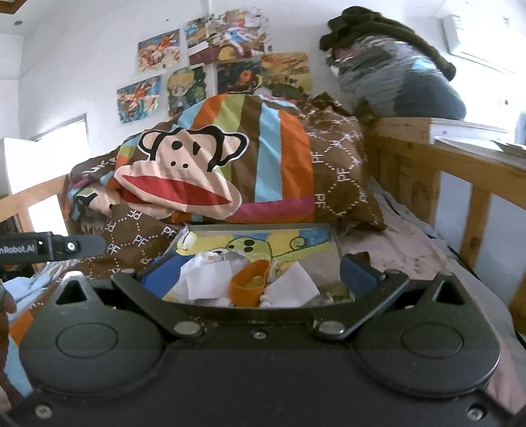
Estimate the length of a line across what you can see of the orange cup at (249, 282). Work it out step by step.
True span ≈ 6.0 cm
Opposite edges: (230, 279), (265, 286)
Span in the image = √((265 − 230)² + (286 − 279)²) = 36 px
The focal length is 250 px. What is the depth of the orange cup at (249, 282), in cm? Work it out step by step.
Distance = focal length × true span / span in the image = 250 × 6.0 / 36 = 41.7 cm
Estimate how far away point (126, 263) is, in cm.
53.7
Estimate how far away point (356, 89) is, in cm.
102.3
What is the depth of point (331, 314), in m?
0.062
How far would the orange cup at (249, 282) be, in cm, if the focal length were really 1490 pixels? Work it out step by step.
Distance = focal length × true span / span in the image = 1490 × 6.0 / 36 = 248.3 cm
